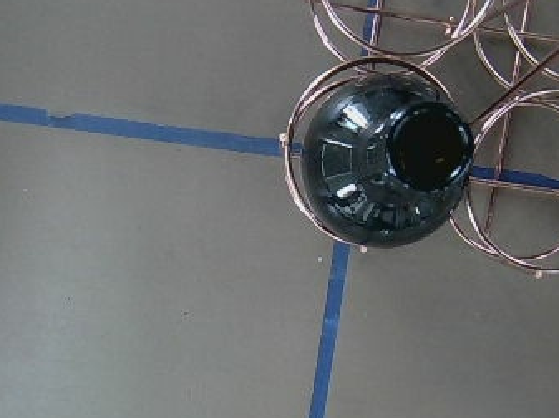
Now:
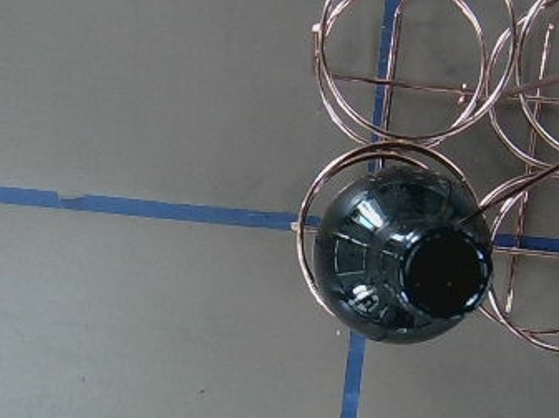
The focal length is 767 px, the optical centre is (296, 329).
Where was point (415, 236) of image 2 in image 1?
[401, 112]
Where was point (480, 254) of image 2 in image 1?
[462, 129]
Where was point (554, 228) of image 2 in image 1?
[533, 162]
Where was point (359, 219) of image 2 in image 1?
[345, 123]
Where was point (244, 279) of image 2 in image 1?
[230, 203]
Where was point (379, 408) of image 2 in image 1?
[357, 335]
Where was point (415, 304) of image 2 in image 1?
[401, 178]
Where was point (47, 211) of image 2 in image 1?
[36, 129]
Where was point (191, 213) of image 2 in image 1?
[179, 135]
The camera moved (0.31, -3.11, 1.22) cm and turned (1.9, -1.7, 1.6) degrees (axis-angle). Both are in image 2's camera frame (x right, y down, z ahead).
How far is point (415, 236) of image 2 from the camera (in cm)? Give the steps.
Match in image 1: (401, 112)
Lens distortion: small
Corrected for the turn = (401, 112) rotated by (-1.9, 1.7, -1.6) degrees = (418, 135)
Shift in y = 135 − 236 = -101 px
Pixels from centre = 135 − 329 = -194 px
Depth = (focal length × move down − pixels from centre × move ahead) / shift = (767 × (-3.11) − (-194) × 1.22) / (-101) = (-2385.37 − (-236.68)) / (-101) = -2148.69 / (-101) = 21.3 cm
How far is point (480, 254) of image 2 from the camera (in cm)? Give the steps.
Match in image 1: (462, 129)
Lens distortion: small
Corrected for the turn = (462, 129) rotated by (-1.9, 1.7, -1.6) degrees = (479, 150)
Shift in y = 150 − 254 = -104 px
Pixels from centre = 150 − 329 = -179 px
Depth = (focal length × move down − pixels from centre × move ahead) / shift = (767 × (-3.11) − (-179) × 1.22) / (-104) = (-2385.37 − (-218.38)) / (-104) = -2166.99 / (-104) = 20.8 cm
